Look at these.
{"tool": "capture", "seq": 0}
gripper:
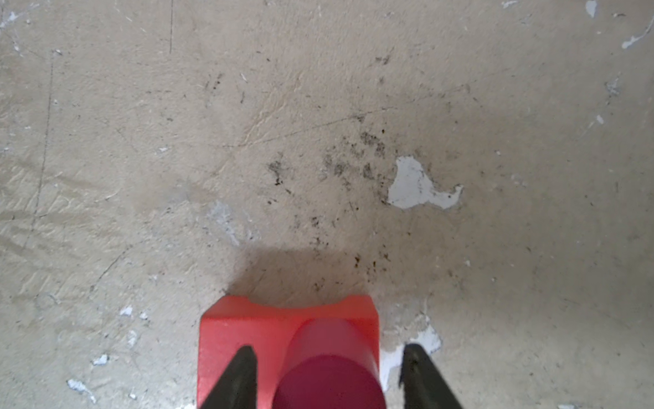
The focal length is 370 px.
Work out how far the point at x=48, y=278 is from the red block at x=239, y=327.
9.2 centimetres
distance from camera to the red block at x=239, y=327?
12.9 centimetres
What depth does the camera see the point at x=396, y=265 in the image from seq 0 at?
16.0 centimetres
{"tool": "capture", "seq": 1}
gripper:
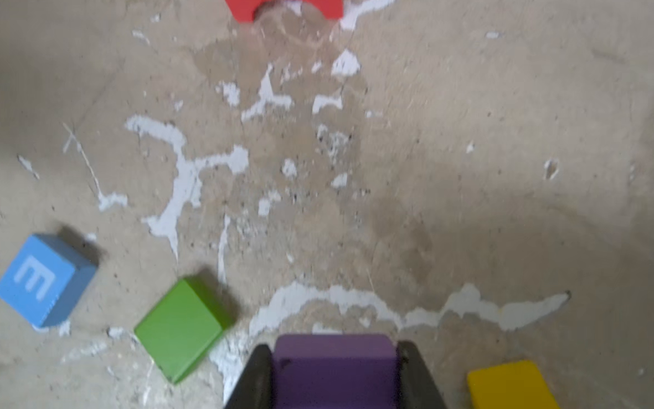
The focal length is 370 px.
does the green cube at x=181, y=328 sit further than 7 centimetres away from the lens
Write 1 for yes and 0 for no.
1
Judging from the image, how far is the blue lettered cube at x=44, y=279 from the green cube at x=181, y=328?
6.9 centimetres
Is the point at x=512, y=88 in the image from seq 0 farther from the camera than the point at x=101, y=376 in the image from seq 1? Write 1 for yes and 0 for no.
0
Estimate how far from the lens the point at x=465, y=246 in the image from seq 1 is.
17.6 centimetres
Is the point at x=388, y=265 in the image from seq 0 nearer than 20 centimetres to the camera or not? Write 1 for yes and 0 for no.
1
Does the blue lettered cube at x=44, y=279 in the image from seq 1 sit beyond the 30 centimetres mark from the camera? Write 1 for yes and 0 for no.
0
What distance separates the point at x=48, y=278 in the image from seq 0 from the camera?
16.0 centimetres
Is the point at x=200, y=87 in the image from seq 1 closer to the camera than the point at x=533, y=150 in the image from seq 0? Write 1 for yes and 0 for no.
0
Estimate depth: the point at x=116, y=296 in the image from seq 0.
16.0 centimetres
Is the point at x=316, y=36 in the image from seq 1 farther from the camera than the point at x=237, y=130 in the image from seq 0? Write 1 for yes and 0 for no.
1
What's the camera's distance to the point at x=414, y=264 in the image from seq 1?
17.7 centimetres
